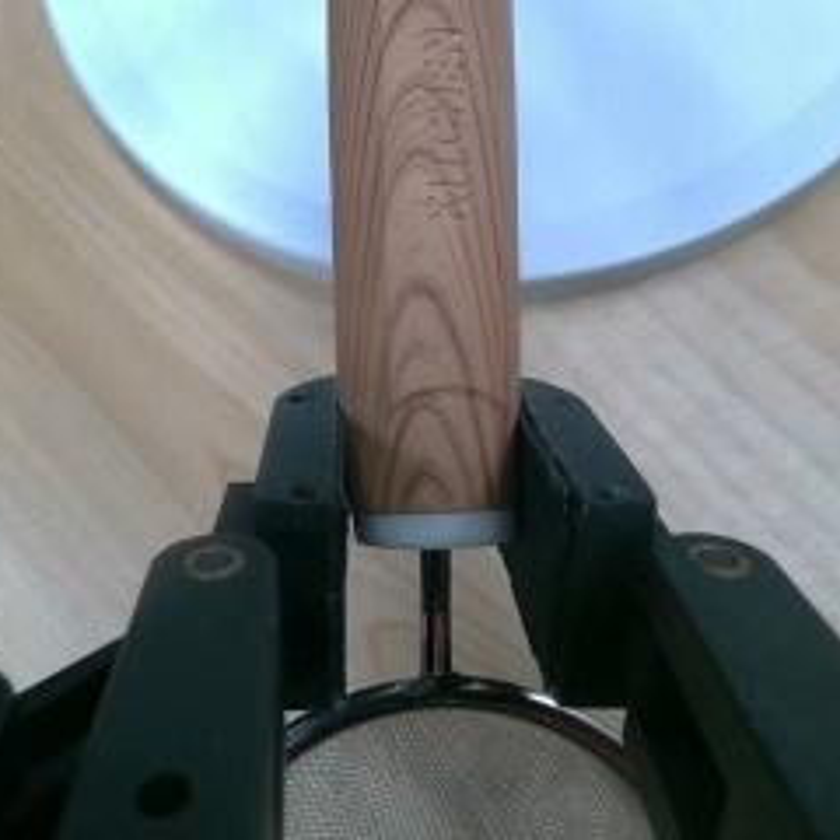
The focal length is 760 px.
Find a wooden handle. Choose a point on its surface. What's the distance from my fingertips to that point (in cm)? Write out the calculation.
Where the fingertips would meet: at (439, 464), depth ≈ 11.2 cm
Wooden handle: at (425, 225), depth ≈ 9.1 cm
Forward = object depth - fingertip depth = 9.1 - 11.2 = -2.1 cm
Right of the fingertips ≈ -0.3 cm
Down from the fingertips ≈ -3.0 cm
Total distance = sqrt(forward^2 + right^2 + down^2) = sqrt((-2.1)^2 + (-0.3)^2 + (-3.0)^2) = 3.7 cm
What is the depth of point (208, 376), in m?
0.163
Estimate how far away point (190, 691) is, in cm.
5.6
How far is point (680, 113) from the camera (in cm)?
14.5
